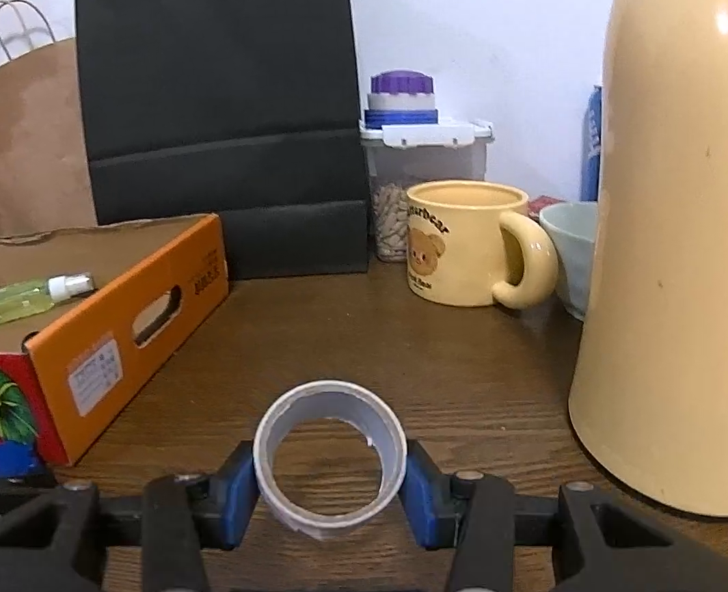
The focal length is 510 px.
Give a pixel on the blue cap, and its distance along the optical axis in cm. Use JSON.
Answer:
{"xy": [1, 460], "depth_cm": 19.7}

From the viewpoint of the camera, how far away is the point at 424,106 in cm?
41.3

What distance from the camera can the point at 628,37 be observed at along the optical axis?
158 millimetres

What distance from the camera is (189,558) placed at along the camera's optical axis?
6.3 centimetres

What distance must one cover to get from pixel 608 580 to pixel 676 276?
137mm

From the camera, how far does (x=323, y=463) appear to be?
0.23 m

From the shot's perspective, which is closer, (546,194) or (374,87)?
(374,87)

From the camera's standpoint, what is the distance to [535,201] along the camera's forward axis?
1.752ft

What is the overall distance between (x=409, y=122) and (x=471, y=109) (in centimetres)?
13.3

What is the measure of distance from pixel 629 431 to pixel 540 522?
12.6 cm

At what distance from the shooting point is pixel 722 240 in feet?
0.46

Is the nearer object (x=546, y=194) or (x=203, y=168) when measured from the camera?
(x=203, y=168)

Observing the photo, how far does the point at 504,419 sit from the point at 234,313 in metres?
0.22

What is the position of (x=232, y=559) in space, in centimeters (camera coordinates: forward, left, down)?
(17.3, 5.0, 10.2)

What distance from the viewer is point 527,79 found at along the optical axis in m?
0.49

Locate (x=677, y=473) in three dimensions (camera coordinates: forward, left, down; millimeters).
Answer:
(169, -129, 69)

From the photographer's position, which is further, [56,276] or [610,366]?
[56,276]

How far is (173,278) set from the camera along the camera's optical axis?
0.32m

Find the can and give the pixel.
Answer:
(592, 141)
